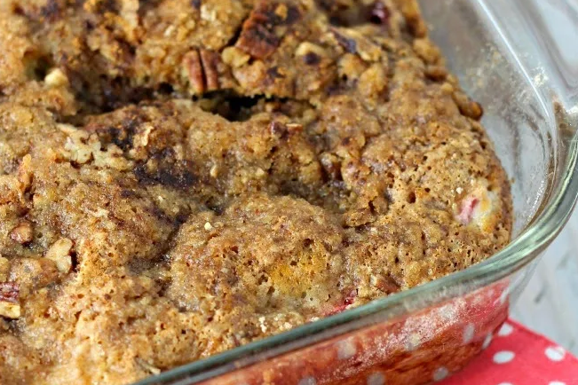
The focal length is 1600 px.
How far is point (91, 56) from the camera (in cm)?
40.5
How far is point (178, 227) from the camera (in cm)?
37.5
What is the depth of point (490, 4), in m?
0.43
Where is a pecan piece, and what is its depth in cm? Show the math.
Position in the image: (266, 27)
Edges: (246, 52), (288, 4)
Size in the image = sqrt((288 - 246)**2 + (52 - 4)**2) = 64 px
Actual size ~ 1.6 cm
Depth = focal length * actual size / size in the image = 1600 * 1.6 / 64 = 40.0 cm
